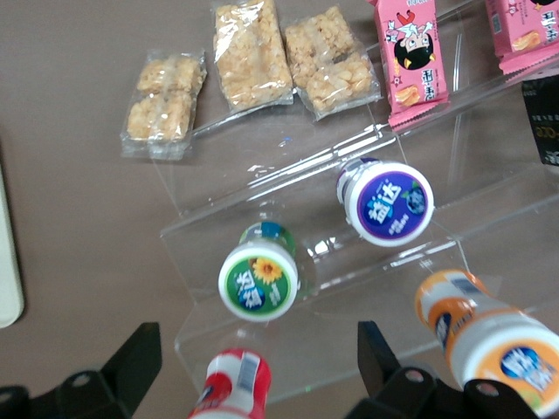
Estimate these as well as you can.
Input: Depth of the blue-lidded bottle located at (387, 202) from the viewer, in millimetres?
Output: 215
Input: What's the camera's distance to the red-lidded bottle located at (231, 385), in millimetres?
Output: 225
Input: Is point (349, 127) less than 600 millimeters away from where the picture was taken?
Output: Yep
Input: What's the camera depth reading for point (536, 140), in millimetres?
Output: 274
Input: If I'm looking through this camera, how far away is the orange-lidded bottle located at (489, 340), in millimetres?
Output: 167
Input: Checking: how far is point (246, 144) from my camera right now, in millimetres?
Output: 378
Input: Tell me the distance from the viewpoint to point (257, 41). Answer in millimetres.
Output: 333
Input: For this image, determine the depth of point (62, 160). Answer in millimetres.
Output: 393
